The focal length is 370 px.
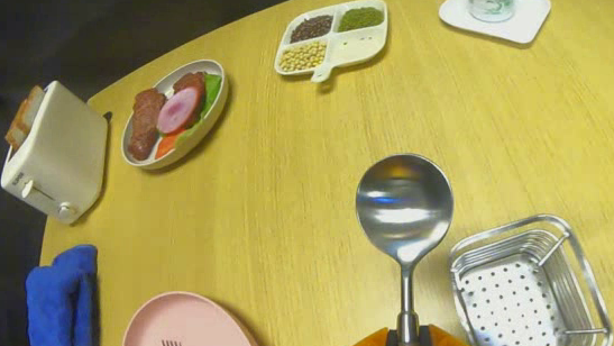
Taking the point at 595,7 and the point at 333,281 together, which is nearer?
the point at 333,281

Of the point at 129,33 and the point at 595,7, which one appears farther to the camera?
the point at 129,33

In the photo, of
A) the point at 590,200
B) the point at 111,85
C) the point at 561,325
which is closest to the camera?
the point at 561,325

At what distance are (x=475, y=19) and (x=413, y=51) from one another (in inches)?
3.95

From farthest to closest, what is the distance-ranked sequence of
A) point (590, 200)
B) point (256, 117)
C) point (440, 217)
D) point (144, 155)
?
point (144, 155) → point (256, 117) → point (590, 200) → point (440, 217)

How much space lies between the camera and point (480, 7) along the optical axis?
389 mm

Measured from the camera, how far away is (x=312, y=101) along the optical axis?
450 millimetres

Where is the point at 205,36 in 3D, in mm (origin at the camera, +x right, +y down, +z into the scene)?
(-234, -328, 725)

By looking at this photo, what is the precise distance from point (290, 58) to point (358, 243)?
32.0 cm

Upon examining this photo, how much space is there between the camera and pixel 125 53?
0.72m

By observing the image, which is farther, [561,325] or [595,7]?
[595,7]

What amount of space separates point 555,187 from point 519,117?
9.7 cm

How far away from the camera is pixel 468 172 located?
0.31 meters

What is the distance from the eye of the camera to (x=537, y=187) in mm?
270

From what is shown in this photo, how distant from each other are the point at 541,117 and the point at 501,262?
17.9 cm

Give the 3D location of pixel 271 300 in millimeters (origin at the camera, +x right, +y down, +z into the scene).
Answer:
(-38, 130, 317)

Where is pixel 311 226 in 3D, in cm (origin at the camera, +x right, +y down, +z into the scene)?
(0.3, 5.7, 34.4)

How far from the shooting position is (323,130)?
0.41 metres

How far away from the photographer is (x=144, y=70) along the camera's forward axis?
763 millimetres

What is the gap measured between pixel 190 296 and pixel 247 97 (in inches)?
12.43

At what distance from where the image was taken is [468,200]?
0.29 metres

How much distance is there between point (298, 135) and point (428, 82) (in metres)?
0.17

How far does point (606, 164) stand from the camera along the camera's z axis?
0.25 meters
